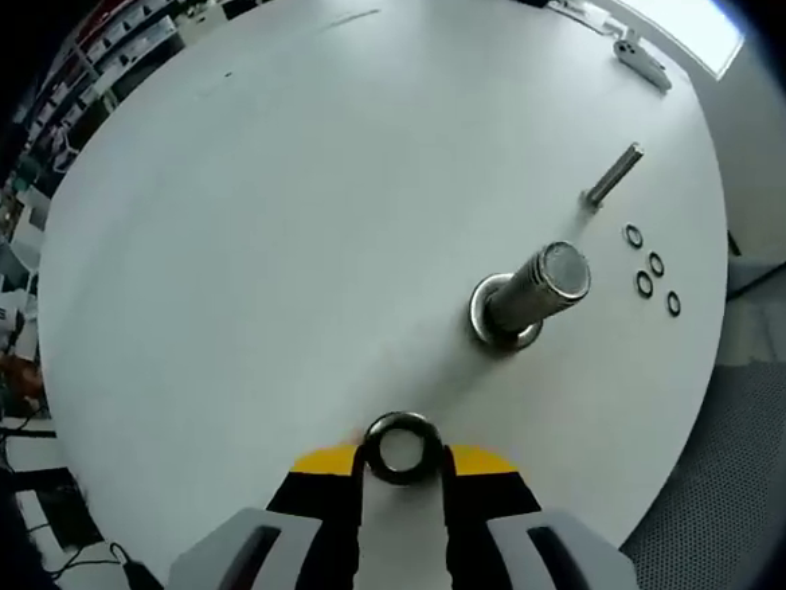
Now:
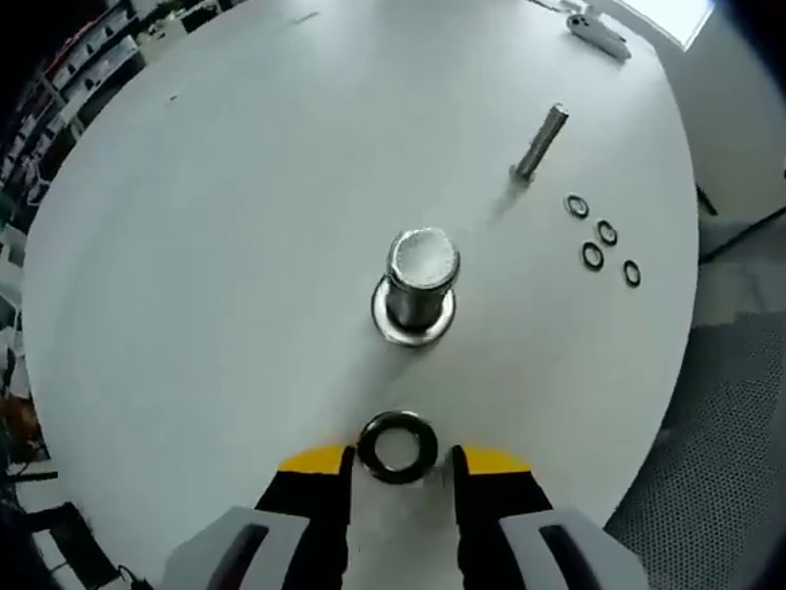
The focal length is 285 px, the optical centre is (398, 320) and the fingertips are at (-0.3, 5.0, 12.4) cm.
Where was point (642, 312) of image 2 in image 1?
[677, 341]
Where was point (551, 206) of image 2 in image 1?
[612, 234]
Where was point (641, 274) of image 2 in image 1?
[681, 305]
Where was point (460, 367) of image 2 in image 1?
[513, 378]
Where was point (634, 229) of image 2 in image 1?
[679, 262]
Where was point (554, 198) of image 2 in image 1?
[615, 226]
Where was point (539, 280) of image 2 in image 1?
[602, 301]
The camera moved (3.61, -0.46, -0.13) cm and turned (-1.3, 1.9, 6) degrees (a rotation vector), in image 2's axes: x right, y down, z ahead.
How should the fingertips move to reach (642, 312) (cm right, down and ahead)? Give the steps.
In image 1: (677, 341)
Lens distortion: too large to triangulate
Depth: about 13.4 cm
Right of the camera: about 15.9 cm
Down from the camera: about -0.5 cm
Offset = (right, down, depth) - fingertips = (15.9, -0.5, 13.4) - (-0.3, 5.0, 12.4) = (16.2, -5.5, 1.0) cm
Between the fingers? no
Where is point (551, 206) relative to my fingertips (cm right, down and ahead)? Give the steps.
In image 1: (612, 234)
Lens distortion: too large to triangulate
Depth: about 14.6 cm
Right of the camera: about 9.4 cm
Down from the camera: about -7.0 cm
Offset = (right, down, depth) - fingertips = (9.4, -7.0, 14.6) - (-0.3, 5.0, 12.4) = (9.7, -12.0, 2.2) cm
Between the fingers? no
